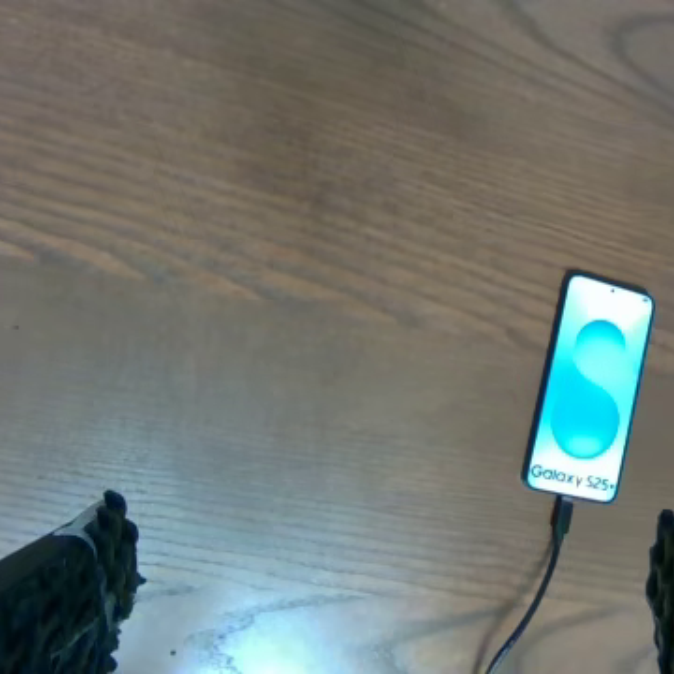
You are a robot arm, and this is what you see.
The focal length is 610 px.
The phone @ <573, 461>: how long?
about 15.8 centimetres
